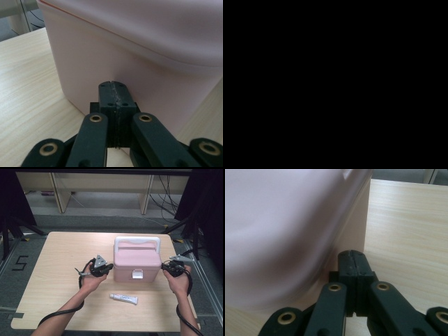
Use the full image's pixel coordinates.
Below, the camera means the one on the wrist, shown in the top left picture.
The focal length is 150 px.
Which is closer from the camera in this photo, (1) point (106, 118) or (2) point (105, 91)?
(1) point (106, 118)

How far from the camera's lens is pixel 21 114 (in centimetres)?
18.5

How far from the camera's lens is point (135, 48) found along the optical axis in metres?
0.079

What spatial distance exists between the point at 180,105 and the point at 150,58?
3.2cm

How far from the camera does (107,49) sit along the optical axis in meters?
0.093

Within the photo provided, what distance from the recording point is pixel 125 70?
0.303ft

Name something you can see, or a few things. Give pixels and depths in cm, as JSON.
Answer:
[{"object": "pink wall", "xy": [97, 59], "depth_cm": 10.8}]

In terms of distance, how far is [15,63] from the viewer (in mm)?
259

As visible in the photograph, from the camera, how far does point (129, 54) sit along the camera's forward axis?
84mm

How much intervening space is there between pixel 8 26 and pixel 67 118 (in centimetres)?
209.0

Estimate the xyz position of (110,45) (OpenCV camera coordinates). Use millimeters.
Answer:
(-1, -22, 89)

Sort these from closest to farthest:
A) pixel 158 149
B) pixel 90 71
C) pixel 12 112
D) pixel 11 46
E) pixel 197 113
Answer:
pixel 158 149 → pixel 90 71 → pixel 12 112 → pixel 197 113 → pixel 11 46

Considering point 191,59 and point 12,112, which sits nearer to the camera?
point 191,59

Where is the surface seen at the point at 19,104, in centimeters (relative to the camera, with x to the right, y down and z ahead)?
(-12.5, 2.8, 19.6)

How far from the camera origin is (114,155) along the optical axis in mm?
159

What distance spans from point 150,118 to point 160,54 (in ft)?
0.102

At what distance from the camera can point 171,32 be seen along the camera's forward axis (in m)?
0.080

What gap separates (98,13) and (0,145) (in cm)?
17.2
